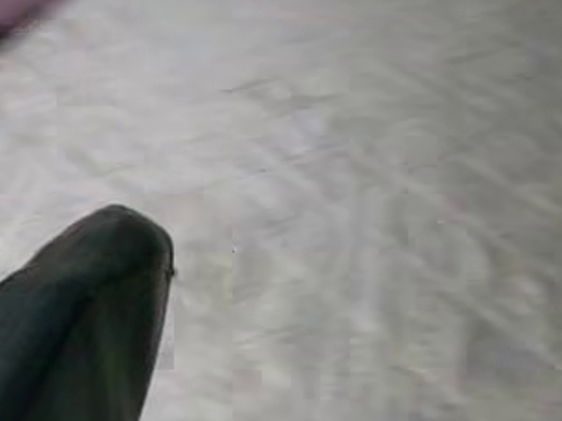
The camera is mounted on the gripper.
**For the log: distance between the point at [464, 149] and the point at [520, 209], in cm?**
around 12.6 centimeters

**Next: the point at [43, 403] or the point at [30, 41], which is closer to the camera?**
the point at [43, 403]

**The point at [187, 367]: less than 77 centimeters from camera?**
yes

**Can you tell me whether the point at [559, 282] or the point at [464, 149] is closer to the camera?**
the point at [559, 282]

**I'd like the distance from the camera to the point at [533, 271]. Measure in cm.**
around 68.2 centimeters

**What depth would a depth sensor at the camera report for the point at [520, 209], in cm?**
around 76.3 centimeters

